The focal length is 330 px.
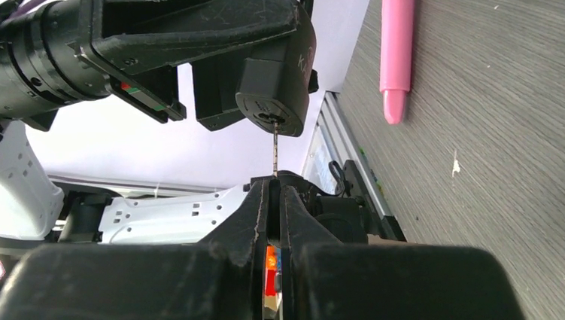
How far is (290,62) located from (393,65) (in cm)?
25.3

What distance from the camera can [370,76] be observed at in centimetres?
46.3

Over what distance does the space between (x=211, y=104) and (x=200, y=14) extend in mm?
69

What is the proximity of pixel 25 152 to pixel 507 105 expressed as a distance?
0.409m

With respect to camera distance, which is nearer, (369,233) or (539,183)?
(539,183)

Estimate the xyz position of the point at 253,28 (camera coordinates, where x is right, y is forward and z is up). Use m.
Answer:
(-0.012, 0.130, 0.053)

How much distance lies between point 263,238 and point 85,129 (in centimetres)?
69.8

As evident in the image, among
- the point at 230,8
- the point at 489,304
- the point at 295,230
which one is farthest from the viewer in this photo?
the point at 230,8

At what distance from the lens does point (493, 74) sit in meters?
0.245

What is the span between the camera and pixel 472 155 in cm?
25.8

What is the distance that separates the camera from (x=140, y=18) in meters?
0.142

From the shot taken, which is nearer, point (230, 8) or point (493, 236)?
point (230, 8)

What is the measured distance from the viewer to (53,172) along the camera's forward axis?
0.711 m

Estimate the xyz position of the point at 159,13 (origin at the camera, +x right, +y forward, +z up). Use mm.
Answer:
(-54, 141, 64)

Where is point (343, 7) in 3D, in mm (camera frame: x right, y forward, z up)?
(107, 566, 268)

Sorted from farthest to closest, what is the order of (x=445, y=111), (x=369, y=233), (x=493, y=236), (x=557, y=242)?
(x=369, y=233) > (x=445, y=111) > (x=493, y=236) > (x=557, y=242)

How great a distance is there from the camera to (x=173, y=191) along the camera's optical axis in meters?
0.756

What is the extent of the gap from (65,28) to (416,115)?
30.9cm

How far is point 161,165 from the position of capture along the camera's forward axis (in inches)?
28.62

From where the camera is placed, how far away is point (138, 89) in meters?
0.159

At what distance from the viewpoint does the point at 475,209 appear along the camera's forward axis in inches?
9.82

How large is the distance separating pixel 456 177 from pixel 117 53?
0.263 m

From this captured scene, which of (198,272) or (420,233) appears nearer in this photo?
(198,272)
